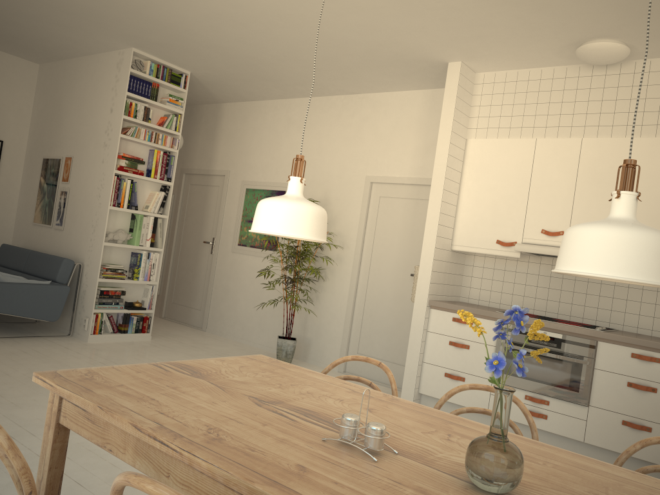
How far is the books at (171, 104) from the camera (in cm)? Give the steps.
Opposite edges: (160, 100), (182, 107)
Real span ≈ 24.9 cm
Span in the image = √((182 − 160)² + (107 − 100)²) = 23 px
Focal length ≈ 570 px
Depth = focal length × real span ÷ span in the image = 570 × 24.9 ÷ 23 = 617.1 cm
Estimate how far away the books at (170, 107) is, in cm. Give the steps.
Opposite edges: (160, 103), (183, 110)
Real span ≈ 25.6 cm
Span in the image = √((183 − 160)² + (110 − 103)²) = 24 px
Depth = focal length × real span ÷ span in the image = 570 × 25.6 ÷ 24 = 608.0 cm
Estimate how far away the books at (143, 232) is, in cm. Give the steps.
Opposite edges: (146, 215), (142, 245)
Real span ≈ 31.5 cm
Span in the image = √((146 − 142)² + (245 − 215)²) = 30 px
Depth = focal length × real span ÷ span in the image = 570 × 31.5 ÷ 30 = 598.5 cm
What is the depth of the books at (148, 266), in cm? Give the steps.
Opposite edges: (149, 252), (145, 280)
Real span ≈ 30.2 cm
Span in the image = √((149 − 145)² + (280 − 252)²) = 28 px
Depth = focal length × real span ÷ span in the image = 570 × 30.2 ÷ 28 = 614.8 cm
